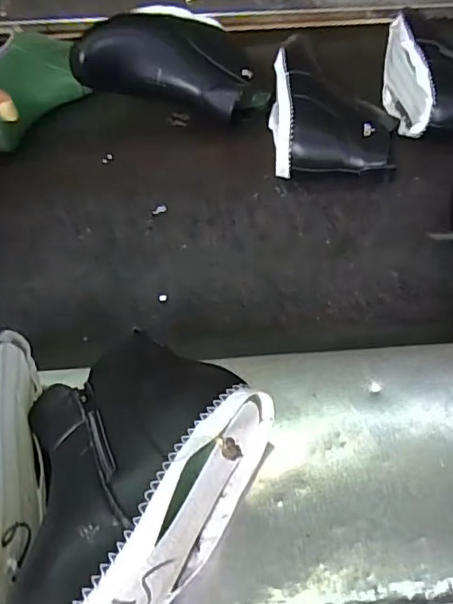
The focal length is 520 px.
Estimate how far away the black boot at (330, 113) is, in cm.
69.0
